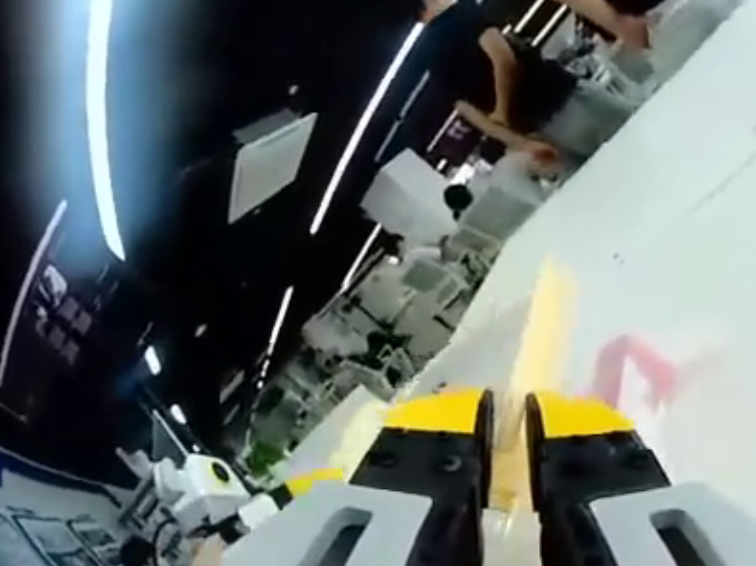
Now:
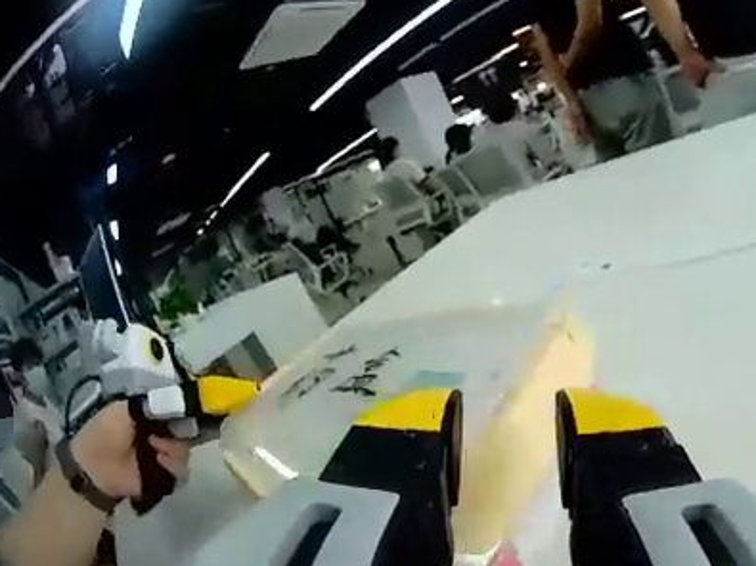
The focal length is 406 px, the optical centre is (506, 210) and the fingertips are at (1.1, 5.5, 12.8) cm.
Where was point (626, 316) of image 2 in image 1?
[648, 293]
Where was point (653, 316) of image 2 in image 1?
[671, 282]
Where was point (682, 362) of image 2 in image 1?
[710, 314]
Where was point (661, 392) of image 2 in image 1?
[699, 353]
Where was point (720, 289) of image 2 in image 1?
[723, 228]
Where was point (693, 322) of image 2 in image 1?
[708, 271]
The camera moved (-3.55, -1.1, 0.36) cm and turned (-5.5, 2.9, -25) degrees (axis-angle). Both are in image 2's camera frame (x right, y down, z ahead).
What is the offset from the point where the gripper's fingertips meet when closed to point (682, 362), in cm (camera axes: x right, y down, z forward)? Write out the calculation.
Same point in image 1: (710, 314)
Lens distortion: too large to triangulate
Depth by eye ≈ 24.3 cm
Right of the camera ≈ 11.9 cm
Down from the camera ≈ 10.3 cm
Offset = (right, down, depth) − fingertips = (11.9, 10.3, 24.3) − (1.1, 5.5, 12.8) = (10.8, 4.8, 11.5) cm
If I closed now, would that point be between the fingertips? no
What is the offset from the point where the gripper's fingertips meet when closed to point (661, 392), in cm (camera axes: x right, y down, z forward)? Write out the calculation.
Same point in image 1: (699, 353)
Lens distortion: too large to triangulate
Depth by eye ≈ 22.6 cm
Right of the camera ≈ 9.8 cm
Down from the camera ≈ 11.6 cm
Offset = (right, down, depth) − fingertips = (9.8, 11.6, 22.6) − (1.1, 5.5, 12.8) = (8.7, 6.1, 9.8) cm
If I closed now, would that point be between the fingertips? no
